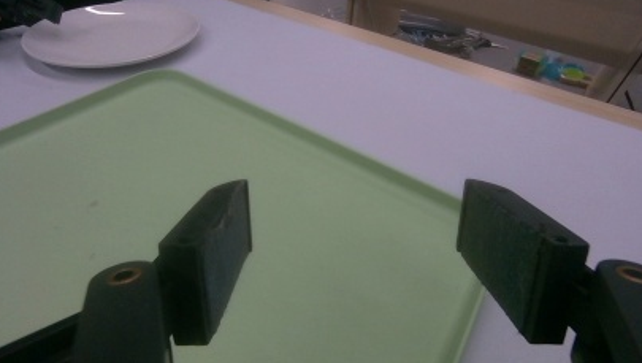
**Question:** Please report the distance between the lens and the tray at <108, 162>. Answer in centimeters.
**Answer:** 28.4cm

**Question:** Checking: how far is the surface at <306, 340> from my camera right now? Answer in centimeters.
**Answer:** 19.2cm

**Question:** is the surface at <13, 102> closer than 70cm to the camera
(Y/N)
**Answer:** Y

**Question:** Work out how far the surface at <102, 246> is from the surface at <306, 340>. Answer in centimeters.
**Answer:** 14.9cm

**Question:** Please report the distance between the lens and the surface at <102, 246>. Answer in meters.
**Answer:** 0.229m

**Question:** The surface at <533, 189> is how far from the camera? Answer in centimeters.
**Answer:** 28.8cm

